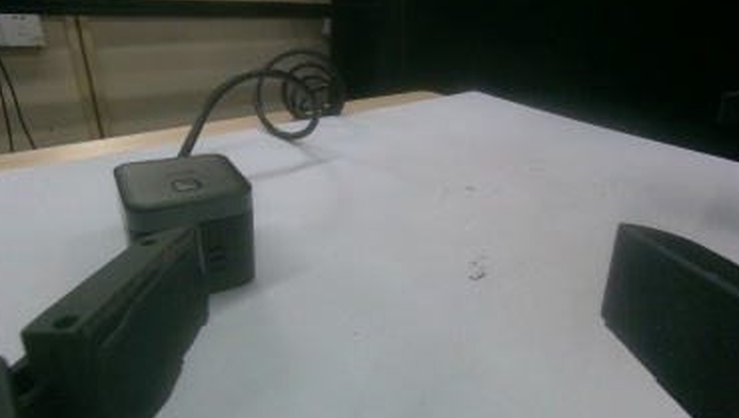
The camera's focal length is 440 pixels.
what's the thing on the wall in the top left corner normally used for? it's a wall outlet, used for plugging in electrical devices.
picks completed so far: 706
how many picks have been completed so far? 706 picks have been completed so far.
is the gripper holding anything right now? no, nothing between its jaws
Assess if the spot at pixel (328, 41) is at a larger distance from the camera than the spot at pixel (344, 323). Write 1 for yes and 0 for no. 1
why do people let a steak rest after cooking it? resting helps the meat hold onto its juices when you cut it.
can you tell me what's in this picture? a dark cube-shaped device with a coiled cord sits on a white surface, with two dark gripper jaws in the foreground and a wall behind.
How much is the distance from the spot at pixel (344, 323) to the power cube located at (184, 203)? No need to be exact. Just about 10 cm.
